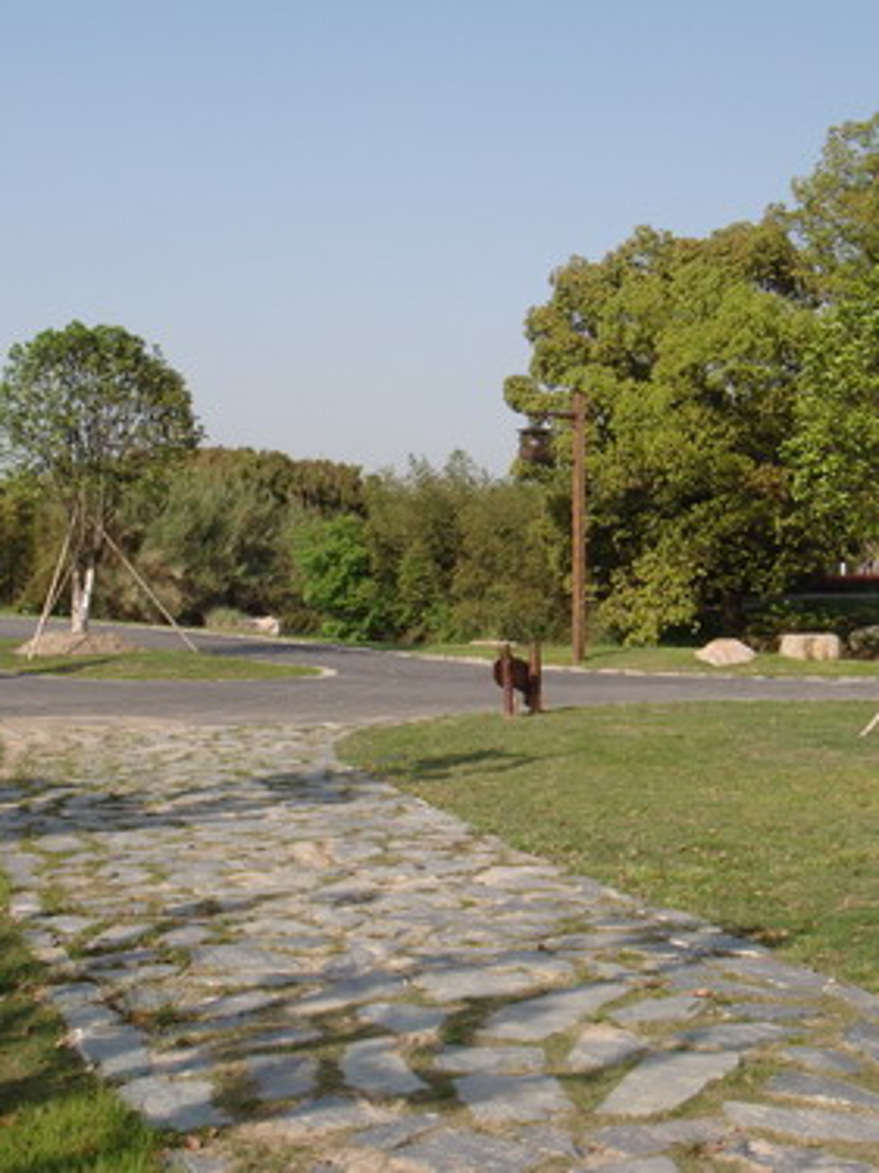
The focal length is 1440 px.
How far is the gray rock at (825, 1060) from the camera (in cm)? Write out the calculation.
Edge pixels: (779, 1051), (861, 1067)
Actual span: about 25.8 cm
Span in pixels = sqrt((861 - 779)^2 + (1067 - 1051)^2) = 84 px
Distance = focal length * actual span / span in pixels = 1440 * 25.8 / 84 = 442.3 cm
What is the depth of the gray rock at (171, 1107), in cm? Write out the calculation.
Edge pixels: (121, 1097), (219, 1109)
Actual span: about 28.0 cm
Span in pixels = sqrt((219 - 121)^2 + (1109 - 1097)^2) = 99 px
Distance = focal length * actual span / span in pixels = 1440 * 28.0 / 99 = 407.3 cm
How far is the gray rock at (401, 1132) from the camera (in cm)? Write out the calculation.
Edge pixels: (356, 1144), (438, 1118)
Actual span: about 22.8 cm
Span in pixels = sqrt((438 - 356)^2 + (1144 - 1118)^2) = 86 px
Distance = focal length * actual span / span in pixels = 1440 * 22.8 / 86 = 381.8 cm
